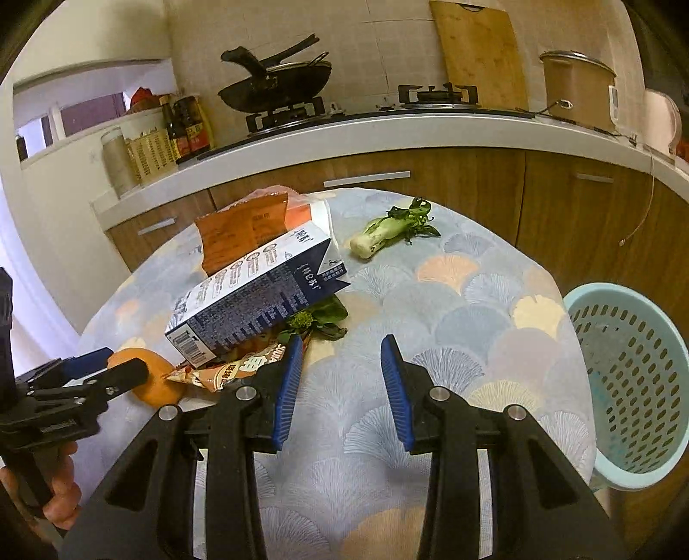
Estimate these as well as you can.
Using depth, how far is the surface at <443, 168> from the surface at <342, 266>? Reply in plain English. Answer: From the surface at <443, 168> to the surface at <342, 266> it is 329 mm.
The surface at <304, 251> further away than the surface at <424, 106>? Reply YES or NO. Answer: NO
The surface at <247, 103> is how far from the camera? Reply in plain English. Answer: The camera's distance to the surface at <247, 103> comes out to 522 mm.
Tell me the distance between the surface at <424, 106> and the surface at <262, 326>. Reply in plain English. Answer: The segment joining the surface at <424, 106> and the surface at <262, 326> has a length of 620 mm.
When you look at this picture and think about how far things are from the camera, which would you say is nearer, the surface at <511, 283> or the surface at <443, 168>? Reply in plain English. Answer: Between the surface at <511, 283> and the surface at <443, 168>, the lens is nearest to the surface at <511, 283>.
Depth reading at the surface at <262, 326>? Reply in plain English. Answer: The surface at <262, 326> sits 171 mm from the camera.
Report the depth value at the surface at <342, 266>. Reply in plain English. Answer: The camera sees the surface at <342, 266> at a depth of 173 mm.
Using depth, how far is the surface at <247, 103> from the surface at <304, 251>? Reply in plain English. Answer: A straight line from the surface at <247, 103> to the surface at <304, 251> would be 598 mm long.
